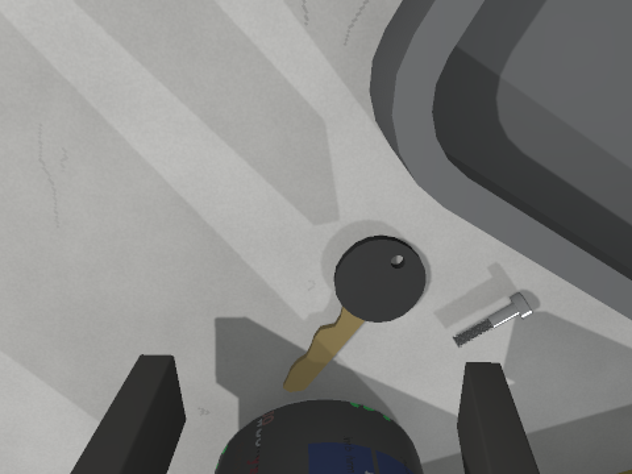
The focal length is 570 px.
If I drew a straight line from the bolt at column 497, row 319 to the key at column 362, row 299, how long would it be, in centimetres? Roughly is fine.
4 centimetres
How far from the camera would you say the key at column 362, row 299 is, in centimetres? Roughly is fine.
16 centimetres
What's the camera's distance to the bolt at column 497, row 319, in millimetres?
161 millimetres
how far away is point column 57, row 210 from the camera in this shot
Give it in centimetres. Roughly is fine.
15 centimetres
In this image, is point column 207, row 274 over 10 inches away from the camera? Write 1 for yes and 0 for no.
0
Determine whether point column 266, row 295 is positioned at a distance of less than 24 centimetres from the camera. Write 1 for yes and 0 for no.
1
